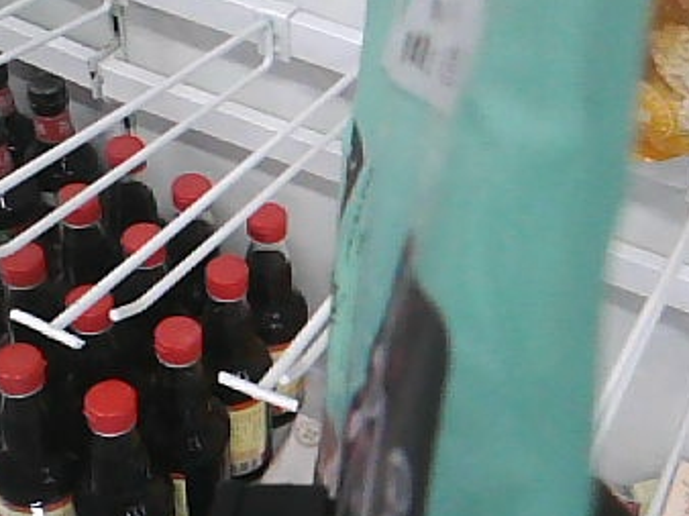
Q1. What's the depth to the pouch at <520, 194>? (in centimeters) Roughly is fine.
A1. approximately 7 cm

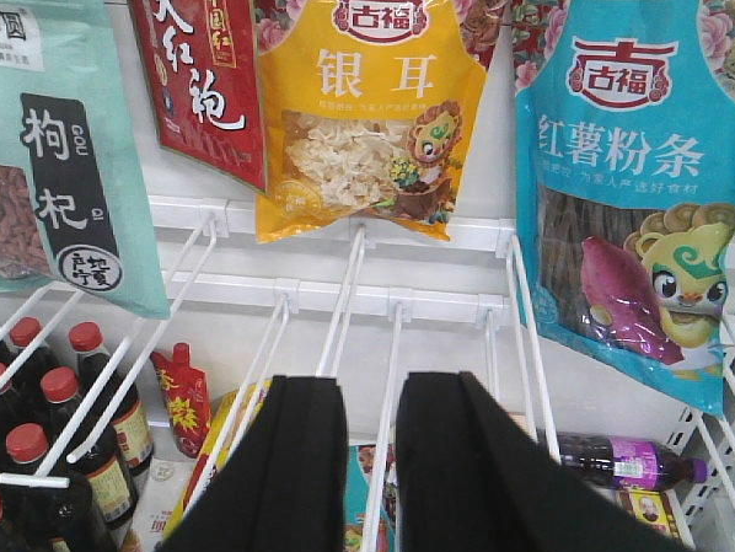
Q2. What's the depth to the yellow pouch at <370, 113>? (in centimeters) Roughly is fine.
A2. approximately 46 cm

